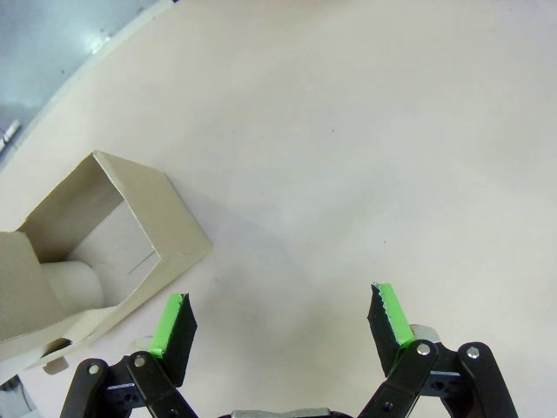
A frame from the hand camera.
<question>Looking at this photo, what's the depth of the brown cardboard carrier at [83, 252]?</question>
<answer>About 26.7 cm from the camera.</answer>
<question>Looking at this photo, what's the depth of the spot at [441, 291]?</question>
<answer>About 22.1 cm from the camera.</answer>
<question>Looking at this photo, what's the depth of the spot at [508, 105]?</question>
<answer>About 22.1 cm from the camera.</answer>
<question>Looking at this photo, what's the depth of the spot at [177, 339]?</question>
<answer>About 11.4 cm from the camera.</answer>
<question>Looking at this photo, what's the depth of the spot at [512, 37]?</question>
<answer>About 22.2 cm from the camera.</answer>
<question>Looking at this photo, what's the depth of the spot at [416, 219]?</question>
<answer>About 22.8 cm from the camera.</answer>
<question>For this image, determine the depth of the spot at [171, 219].</question>
<answer>I'd say 21.0 cm.</answer>
